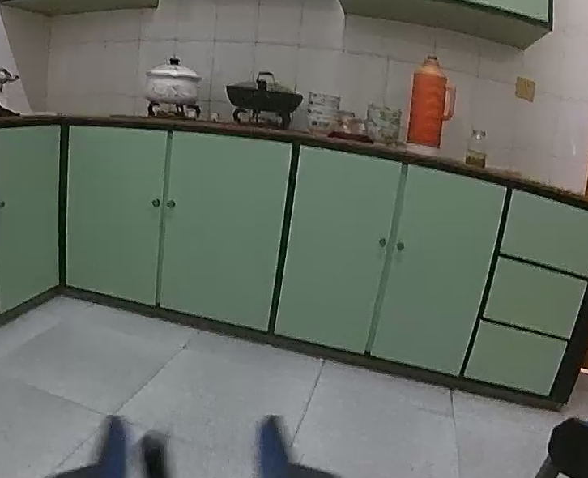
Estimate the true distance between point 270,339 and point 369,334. About 0.38 meters
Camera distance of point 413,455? About 1.30 meters
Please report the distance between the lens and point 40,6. About 2.05 meters
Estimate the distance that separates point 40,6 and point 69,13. About 0.23 meters
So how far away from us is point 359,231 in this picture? About 1.69 meters
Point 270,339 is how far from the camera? About 1.85 meters
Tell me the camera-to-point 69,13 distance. About 2.27 meters
